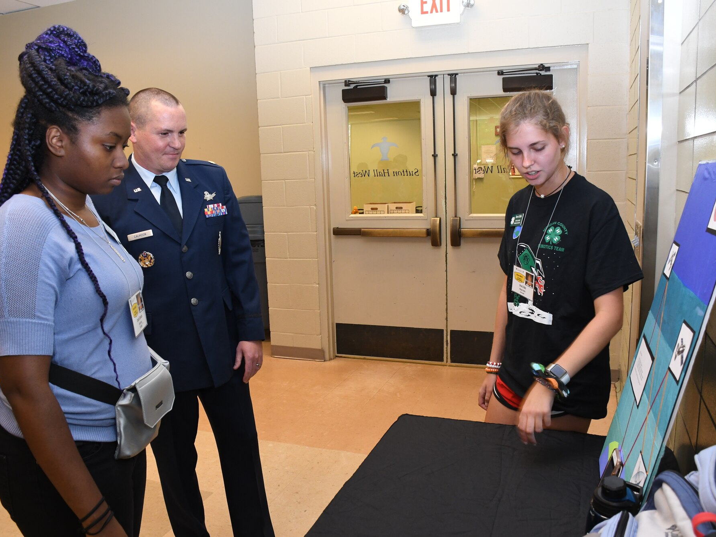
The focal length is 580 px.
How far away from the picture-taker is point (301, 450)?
9.57ft

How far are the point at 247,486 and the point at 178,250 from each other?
0.83 m

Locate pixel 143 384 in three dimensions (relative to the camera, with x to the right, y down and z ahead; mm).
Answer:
(-478, 258, 1282)

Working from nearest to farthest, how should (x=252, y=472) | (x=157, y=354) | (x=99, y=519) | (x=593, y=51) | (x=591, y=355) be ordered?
1. (x=99, y=519)
2. (x=591, y=355)
3. (x=157, y=354)
4. (x=252, y=472)
5. (x=593, y=51)

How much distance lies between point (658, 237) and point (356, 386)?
7.77 ft

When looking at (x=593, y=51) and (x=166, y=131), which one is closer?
(x=166, y=131)

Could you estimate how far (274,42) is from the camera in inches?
163

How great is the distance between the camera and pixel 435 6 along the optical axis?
3.69 meters

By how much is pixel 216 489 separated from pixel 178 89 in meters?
3.77

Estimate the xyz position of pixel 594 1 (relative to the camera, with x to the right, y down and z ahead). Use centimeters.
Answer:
(139, -158, 346)

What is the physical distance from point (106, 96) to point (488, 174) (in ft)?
10.2

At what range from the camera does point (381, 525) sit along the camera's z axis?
1025mm

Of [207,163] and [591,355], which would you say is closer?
[591,355]

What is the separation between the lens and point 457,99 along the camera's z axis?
3920 mm

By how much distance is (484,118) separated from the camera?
3.92m

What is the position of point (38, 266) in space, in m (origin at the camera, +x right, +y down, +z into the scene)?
(-0.59, 0.00, 1.07)

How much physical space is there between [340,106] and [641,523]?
150 inches

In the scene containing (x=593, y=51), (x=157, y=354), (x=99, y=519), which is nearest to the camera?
(x=99, y=519)

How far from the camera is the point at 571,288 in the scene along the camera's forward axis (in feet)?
4.69

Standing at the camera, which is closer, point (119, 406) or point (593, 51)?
point (119, 406)

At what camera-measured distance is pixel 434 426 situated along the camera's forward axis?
1.40 metres

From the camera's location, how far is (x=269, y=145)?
427 cm

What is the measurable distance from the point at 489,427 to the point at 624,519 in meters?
0.69
